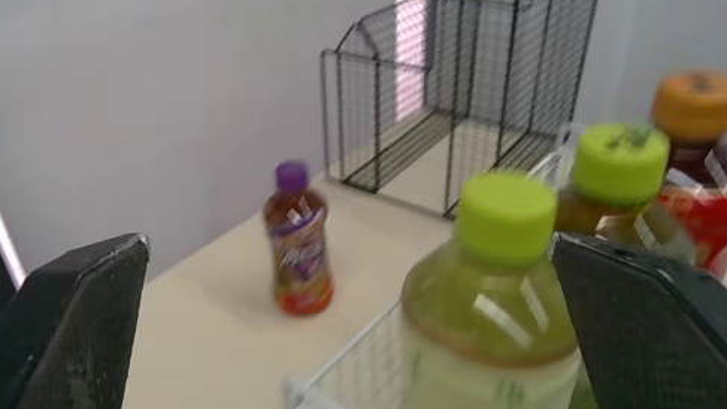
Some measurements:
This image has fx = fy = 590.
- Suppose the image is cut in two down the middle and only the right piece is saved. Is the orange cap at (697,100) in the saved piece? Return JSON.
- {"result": "yes"}
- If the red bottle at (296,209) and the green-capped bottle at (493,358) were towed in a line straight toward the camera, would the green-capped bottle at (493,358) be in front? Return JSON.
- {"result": "yes"}
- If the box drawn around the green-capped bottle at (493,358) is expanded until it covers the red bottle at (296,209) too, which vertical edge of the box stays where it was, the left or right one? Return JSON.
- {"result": "right"}
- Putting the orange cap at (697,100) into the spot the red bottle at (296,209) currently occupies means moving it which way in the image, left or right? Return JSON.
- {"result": "left"}
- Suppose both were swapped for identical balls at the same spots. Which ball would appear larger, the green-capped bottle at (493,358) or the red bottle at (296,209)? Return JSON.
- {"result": "the green-capped bottle"}
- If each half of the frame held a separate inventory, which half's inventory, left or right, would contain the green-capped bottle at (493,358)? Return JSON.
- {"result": "right"}
